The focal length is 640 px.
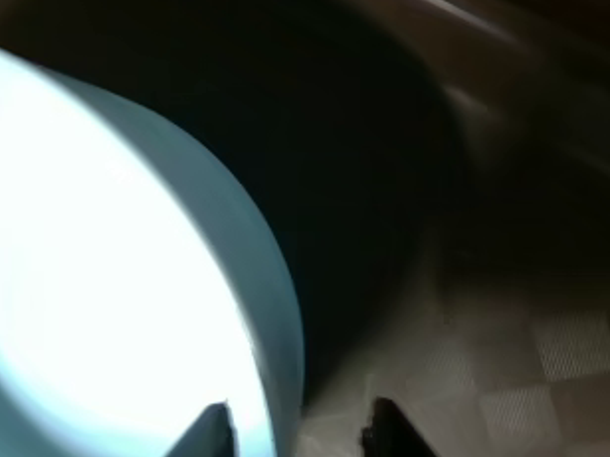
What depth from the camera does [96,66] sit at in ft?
0.420

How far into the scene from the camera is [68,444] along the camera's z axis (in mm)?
145

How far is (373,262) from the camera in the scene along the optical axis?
12.2 cm

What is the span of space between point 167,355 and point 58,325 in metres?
0.026

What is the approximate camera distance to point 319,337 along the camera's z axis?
5.05 inches

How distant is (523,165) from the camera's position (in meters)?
0.111

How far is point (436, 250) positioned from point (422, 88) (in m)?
0.029

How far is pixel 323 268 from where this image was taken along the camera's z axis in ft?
0.409

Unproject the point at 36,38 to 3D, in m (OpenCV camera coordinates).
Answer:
(-0.055, -0.039, 0.131)

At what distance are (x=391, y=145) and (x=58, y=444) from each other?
0.330 feet

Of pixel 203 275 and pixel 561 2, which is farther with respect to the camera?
pixel 203 275

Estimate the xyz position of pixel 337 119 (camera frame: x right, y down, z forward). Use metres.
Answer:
(0.006, -0.020, 0.117)

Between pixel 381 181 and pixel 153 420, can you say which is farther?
pixel 153 420

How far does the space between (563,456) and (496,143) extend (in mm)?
60

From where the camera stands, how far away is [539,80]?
4.21 inches

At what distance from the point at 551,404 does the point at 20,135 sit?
11.5cm

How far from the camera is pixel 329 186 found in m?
0.121

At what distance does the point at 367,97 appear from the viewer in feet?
0.377

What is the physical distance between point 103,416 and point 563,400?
0.096 m

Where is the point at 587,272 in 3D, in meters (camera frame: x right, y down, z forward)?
(0.049, 0.007, 0.112)

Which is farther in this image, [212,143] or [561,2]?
[212,143]
